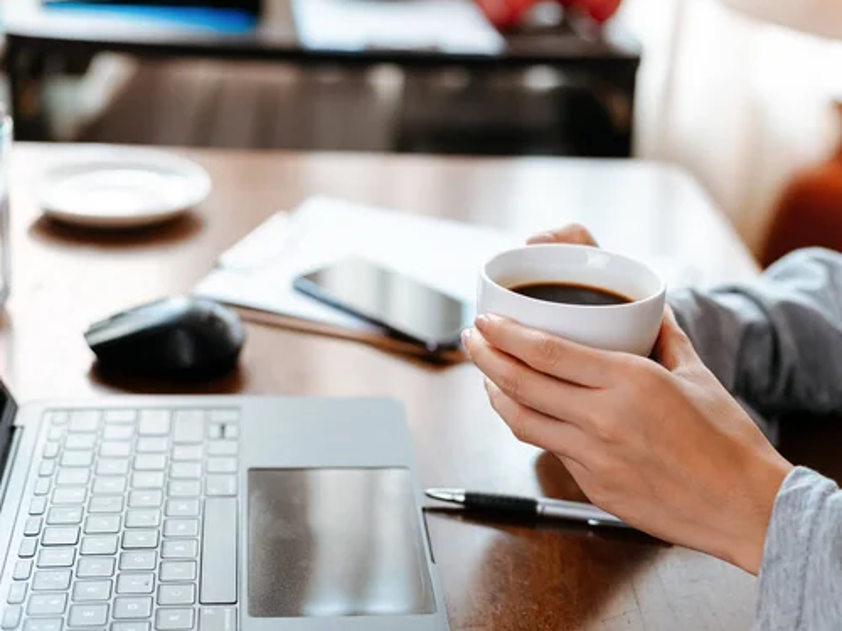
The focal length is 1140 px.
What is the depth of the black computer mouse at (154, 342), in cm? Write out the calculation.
Edge pixels: (84, 337), (244, 337)
Actual size across the view ≈ 10.4 cm
Size in the image = 244 - 84 = 160 px
Depth = focal length × actual size / size in the image = 1140 × 10.4 / 160 = 74.1 cm
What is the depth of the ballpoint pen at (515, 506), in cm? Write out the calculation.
Edge pixels: (425, 496), (618, 517)
Actual size across the view ≈ 10.9 cm
Size in the image = √((618 - 425)² + (517 - 496)²) = 194 px
Depth = focal length × actual size / size in the image = 1140 × 10.9 / 194 = 64.1 cm
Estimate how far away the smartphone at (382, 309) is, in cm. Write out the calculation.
Edge pixels: (297, 276), (459, 347)
Actual size across the view ≈ 13.2 cm
Size in the image = √((459 - 297)² + (347 - 276)²) = 177 px
Depth = focal length × actual size / size in the image = 1140 × 13.2 / 177 = 85.0 cm
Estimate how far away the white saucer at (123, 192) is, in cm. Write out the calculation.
Edge pixels: (37, 188), (211, 187)
Actual size across the view ≈ 15.4 cm
Size in the image = √((211 - 37)² + (188 - 187)²) = 174 px
Depth = focal length × actual size / size in the image = 1140 × 15.4 / 174 = 100.9 cm
